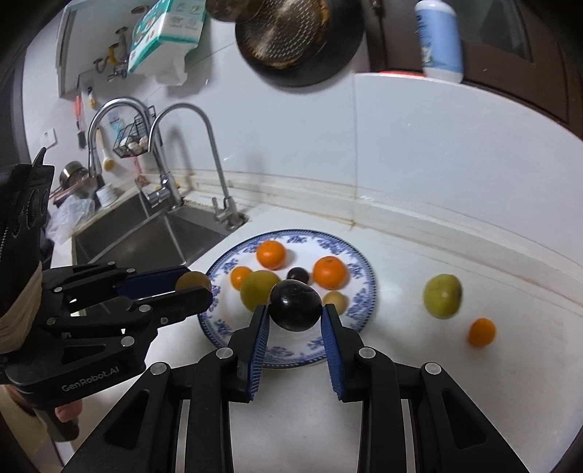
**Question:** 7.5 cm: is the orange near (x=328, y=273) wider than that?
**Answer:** nope

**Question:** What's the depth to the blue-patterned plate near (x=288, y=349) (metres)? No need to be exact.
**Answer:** about 0.20 m

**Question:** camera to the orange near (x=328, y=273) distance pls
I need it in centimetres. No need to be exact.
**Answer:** about 25 cm

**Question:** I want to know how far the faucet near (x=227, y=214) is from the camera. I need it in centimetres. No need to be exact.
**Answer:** about 42 cm

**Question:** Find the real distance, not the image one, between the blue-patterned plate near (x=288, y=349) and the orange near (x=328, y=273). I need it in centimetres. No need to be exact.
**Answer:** about 10 cm

